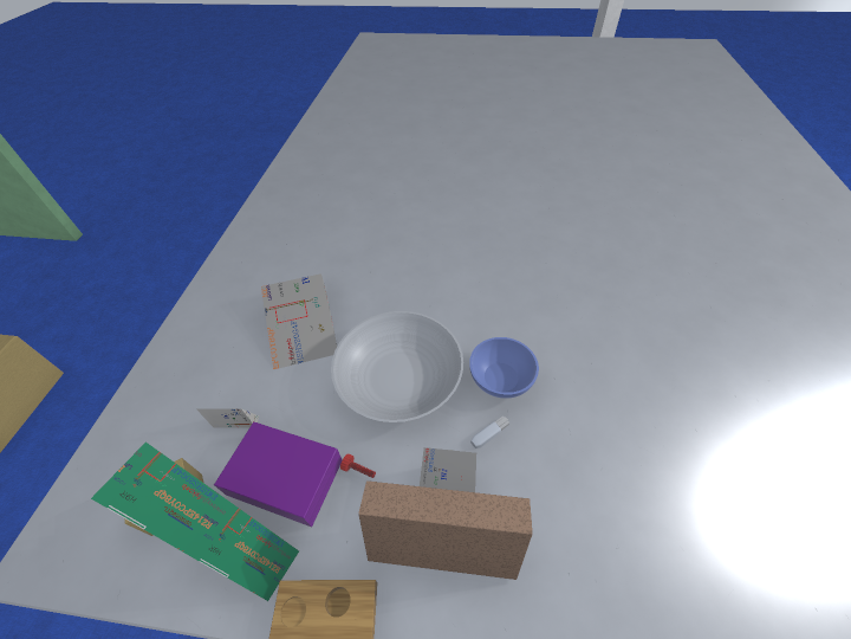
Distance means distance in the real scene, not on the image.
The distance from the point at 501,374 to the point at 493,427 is 3.3 inches.
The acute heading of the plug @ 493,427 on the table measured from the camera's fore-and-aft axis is 56°.
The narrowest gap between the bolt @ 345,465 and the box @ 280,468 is 0.2 inches.
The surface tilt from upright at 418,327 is 39°.
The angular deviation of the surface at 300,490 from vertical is 90°.
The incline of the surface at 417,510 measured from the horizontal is 12°.
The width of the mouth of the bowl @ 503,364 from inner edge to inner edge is 3.3 inches.
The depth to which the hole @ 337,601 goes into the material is 0.5 inches.
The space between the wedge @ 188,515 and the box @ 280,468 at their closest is 0.3 inches.
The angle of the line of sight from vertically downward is 40°.
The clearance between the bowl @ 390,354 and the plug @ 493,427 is 2.1 inches.
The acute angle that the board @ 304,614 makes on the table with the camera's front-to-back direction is 89°.
